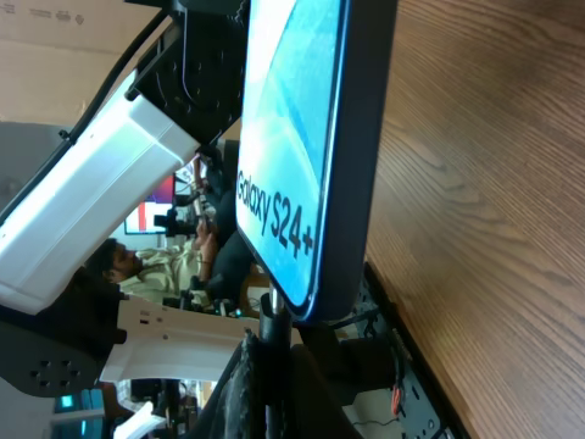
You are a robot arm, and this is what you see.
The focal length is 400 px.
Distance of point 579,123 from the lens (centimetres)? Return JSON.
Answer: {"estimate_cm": 30.9}
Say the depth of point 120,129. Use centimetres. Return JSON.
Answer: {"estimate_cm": 25.3}
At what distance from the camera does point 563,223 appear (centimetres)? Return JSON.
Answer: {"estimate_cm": 32.1}
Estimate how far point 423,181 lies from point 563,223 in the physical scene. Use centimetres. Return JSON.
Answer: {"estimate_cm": 18.4}
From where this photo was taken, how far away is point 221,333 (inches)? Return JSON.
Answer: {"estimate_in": 15.5}
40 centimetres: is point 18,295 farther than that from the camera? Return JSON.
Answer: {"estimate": false}
